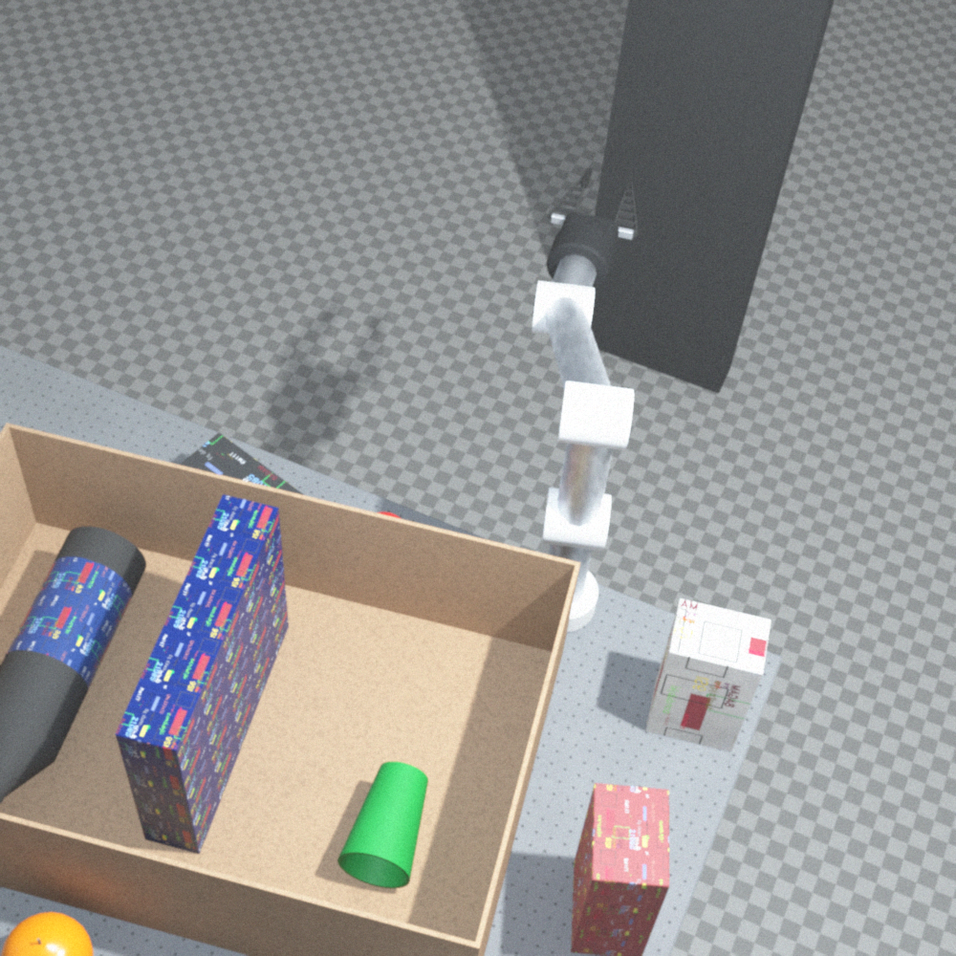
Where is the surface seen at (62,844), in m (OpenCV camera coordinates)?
(-0.357, 0.315, 1.340)

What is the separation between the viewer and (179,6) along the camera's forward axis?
3.625 m

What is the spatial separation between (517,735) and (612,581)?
114.8 cm

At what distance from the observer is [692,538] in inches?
109.69

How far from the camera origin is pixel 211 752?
144.8cm

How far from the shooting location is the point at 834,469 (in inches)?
114.20

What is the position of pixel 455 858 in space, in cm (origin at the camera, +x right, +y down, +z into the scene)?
(-2.2, 36.8, 150.7)

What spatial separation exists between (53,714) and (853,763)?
147.1cm

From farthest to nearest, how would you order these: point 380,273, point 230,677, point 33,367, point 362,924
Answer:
point 380,273
point 33,367
point 230,677
point 362,924

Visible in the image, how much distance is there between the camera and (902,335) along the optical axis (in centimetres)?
312.1

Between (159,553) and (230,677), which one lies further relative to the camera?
(159,553)

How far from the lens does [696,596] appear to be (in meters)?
2.712

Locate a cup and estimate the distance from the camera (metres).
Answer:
(386,828), 1.450 metres

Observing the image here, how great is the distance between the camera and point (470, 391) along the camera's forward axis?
2965 mm

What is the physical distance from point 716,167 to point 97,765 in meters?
1.533

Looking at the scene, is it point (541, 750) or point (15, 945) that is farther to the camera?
point (541, 750)

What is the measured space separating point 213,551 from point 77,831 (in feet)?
1.018

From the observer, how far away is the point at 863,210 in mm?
3336
